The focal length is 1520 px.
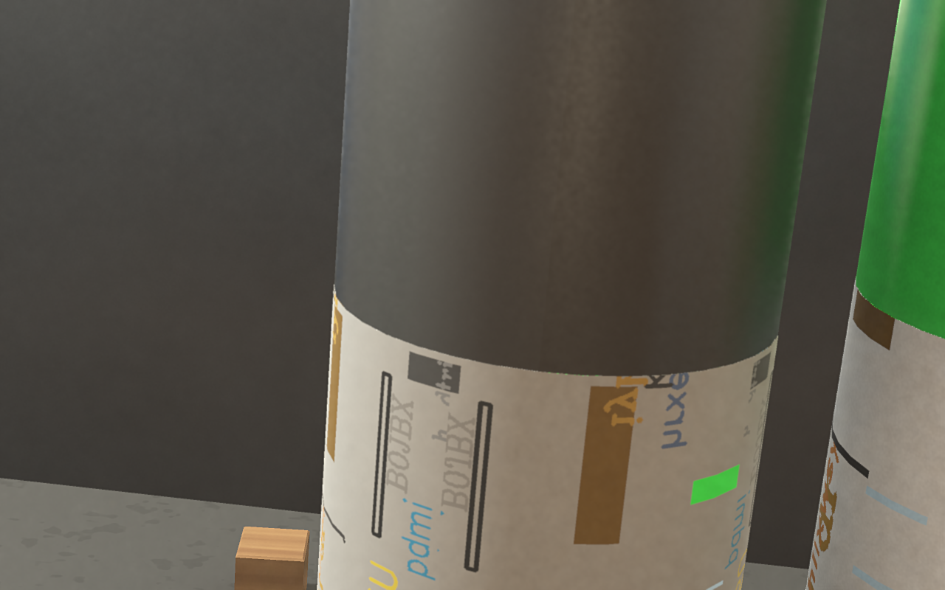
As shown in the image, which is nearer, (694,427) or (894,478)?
(694,427)

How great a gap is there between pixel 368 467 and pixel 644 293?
64 millimetres

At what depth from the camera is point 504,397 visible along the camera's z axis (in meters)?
0.26

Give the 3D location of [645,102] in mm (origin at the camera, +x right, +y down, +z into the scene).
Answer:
(28, -31, 248)

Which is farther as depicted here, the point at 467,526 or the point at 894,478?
the point at 894,478

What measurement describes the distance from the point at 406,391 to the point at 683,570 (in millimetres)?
61

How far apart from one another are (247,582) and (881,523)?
22.7 cm

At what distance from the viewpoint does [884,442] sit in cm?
31.3

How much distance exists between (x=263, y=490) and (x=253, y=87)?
0.757 ft

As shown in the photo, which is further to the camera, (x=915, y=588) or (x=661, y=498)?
(x=915, y=588)

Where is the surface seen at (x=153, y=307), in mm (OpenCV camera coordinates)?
(-176, 7, 840)

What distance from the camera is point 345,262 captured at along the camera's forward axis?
285 mm

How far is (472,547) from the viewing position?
273mm

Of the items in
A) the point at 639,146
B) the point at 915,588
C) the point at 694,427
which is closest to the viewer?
the point at 639,146

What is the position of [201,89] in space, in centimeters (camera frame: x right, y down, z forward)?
(-14.3, -10.9, 80.2)

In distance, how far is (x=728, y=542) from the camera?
0.29 m

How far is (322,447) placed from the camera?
33.64 inches

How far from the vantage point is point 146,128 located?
81.1 cm

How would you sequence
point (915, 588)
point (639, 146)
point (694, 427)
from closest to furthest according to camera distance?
point (639, 146) → point (694, 427) → point (915, 588)

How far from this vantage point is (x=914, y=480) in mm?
307

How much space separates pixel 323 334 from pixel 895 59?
0.55 meters

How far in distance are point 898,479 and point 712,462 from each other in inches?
2.18

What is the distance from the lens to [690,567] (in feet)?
0.92
